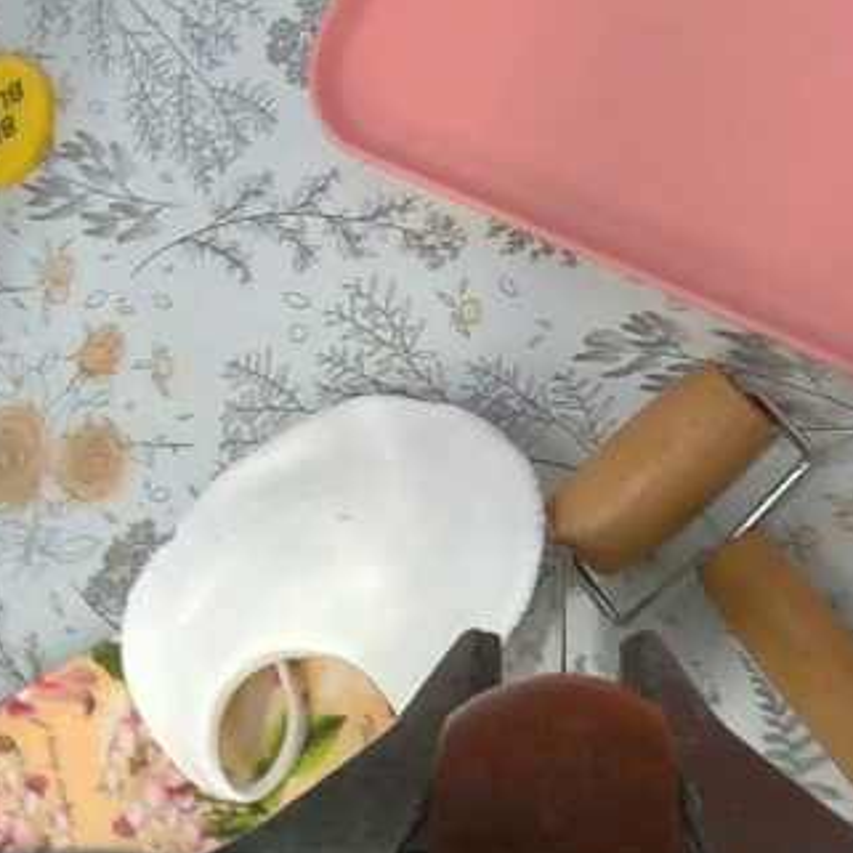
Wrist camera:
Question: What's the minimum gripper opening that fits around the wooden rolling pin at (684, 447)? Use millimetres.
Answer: 30 millimeters.

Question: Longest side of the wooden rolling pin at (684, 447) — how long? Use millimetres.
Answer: 59 millimeters.

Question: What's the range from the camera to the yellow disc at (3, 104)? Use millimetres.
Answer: 429 millimeters.

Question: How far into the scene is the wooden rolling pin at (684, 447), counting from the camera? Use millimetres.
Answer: 294 millimeters.

